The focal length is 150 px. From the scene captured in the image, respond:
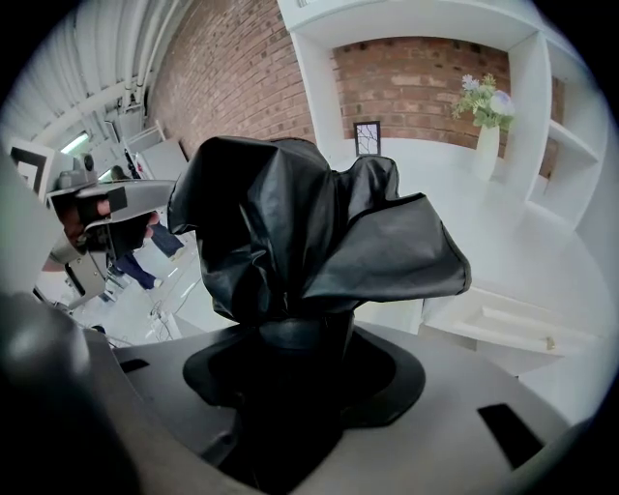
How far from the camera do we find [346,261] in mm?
71

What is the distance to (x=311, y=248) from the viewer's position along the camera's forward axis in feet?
0.256

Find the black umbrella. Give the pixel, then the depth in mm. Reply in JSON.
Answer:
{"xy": [309, 223], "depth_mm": 76}

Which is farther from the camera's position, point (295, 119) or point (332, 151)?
point (295, 119)

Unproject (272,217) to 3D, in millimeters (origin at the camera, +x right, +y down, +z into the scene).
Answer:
(-17, -15, 70)

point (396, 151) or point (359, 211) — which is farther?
point (396, 151)

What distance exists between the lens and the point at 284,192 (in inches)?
2.63

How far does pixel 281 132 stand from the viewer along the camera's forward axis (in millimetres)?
751

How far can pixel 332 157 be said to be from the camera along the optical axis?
1.688ft

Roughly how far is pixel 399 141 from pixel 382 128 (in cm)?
12.1

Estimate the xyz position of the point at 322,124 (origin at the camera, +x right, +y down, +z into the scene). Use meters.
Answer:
(0.050, -0.423, 0.413)

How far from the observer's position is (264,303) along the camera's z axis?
3.17 inches

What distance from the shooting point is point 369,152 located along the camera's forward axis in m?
0.535

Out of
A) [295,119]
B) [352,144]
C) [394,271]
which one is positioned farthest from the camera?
[295,119]

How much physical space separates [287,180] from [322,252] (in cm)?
4.2

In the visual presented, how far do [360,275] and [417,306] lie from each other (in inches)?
9.79

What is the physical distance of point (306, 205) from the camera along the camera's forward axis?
7.3 centimetres

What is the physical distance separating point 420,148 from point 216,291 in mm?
733
